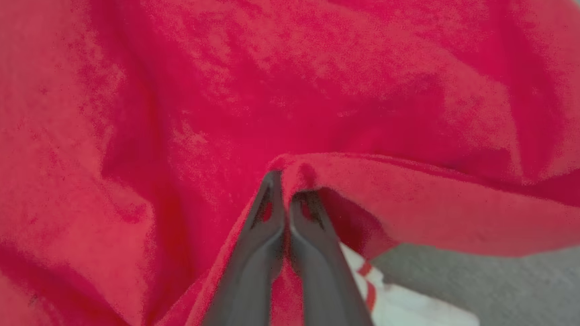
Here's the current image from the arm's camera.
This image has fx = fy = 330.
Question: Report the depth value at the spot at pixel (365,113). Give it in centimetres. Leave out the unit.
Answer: 12

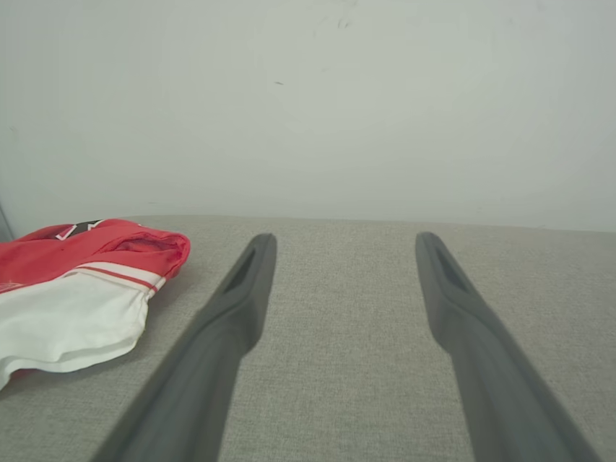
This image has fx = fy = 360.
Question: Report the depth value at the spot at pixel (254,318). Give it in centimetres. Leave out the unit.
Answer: 9

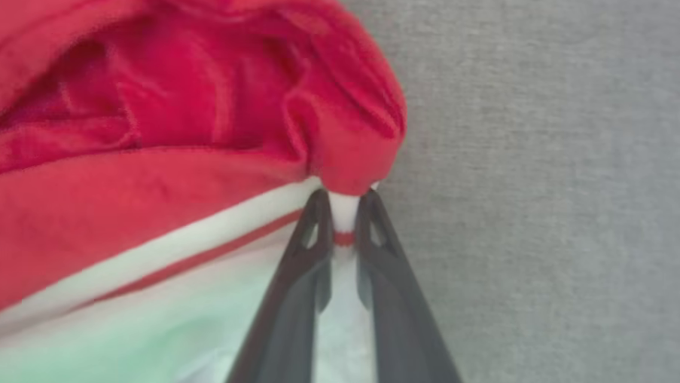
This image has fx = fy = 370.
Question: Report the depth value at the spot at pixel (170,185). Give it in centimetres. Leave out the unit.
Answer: 11

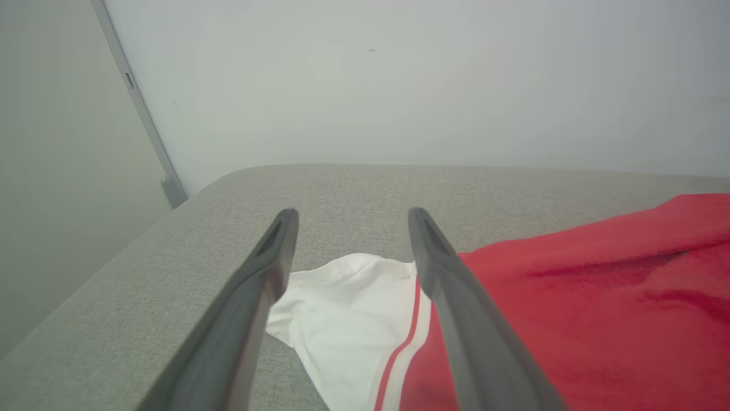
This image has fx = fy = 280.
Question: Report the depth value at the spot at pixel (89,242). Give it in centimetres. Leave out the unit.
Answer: 61

